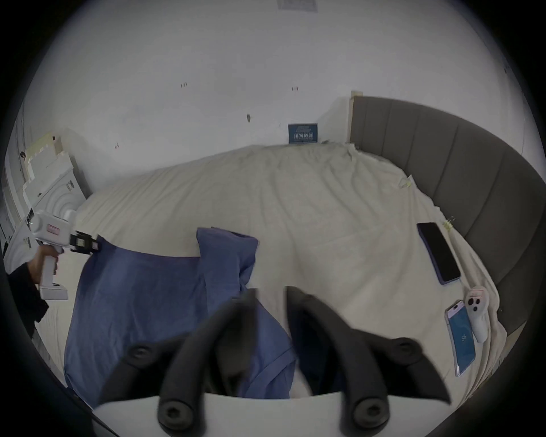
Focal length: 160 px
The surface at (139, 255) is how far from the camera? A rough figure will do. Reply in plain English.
Measured from the camera, the surface at (139, 255) is 30 cm away.
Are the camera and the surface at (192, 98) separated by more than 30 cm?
yes
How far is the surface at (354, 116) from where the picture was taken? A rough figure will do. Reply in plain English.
In camera coordinates, the surface at (354, 116) has a depth of 69 cm.
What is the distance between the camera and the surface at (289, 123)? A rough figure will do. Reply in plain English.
Along the camera's viewing axis, the surface at (289, 123) is 83 cm out.
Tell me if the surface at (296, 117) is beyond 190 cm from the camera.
no
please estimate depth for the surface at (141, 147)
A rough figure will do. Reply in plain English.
The camera is separated from the surface at (141, 147) by 77 cm.
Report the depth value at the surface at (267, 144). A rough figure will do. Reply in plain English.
The estimated depth of the surface at (267, 144) from the camera is 90 cm.
